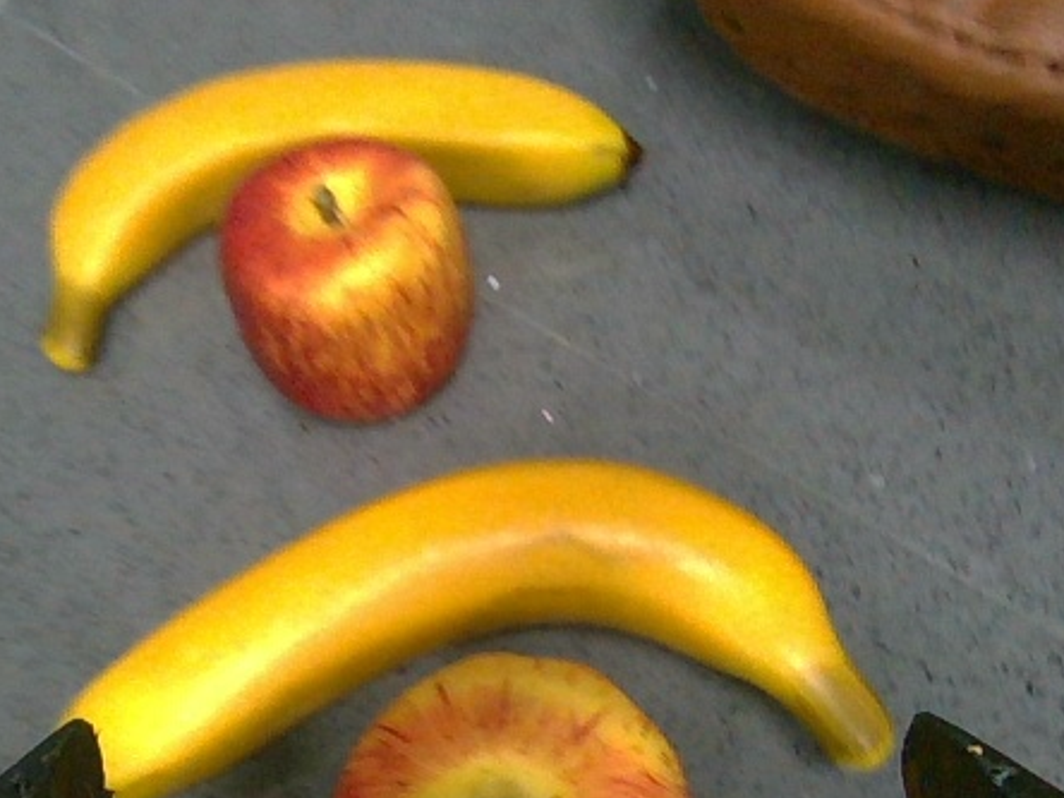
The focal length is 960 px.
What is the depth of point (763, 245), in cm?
29.6
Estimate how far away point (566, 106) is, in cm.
29.0
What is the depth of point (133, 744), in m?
0.22
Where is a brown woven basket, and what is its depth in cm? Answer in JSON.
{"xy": [1007, 58], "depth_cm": 24.5}
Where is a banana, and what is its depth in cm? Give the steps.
Location: (470, 552)
Opposite edges: (136, 644), (825, 607)
Apparent size = √((825 - 136)² + (644 - 607)²) = 690 px
Real size ≈ 15.8 cm
Depth = focal length · real size / apparent size = 960 · 15.8 / 690 = 22.0 cm
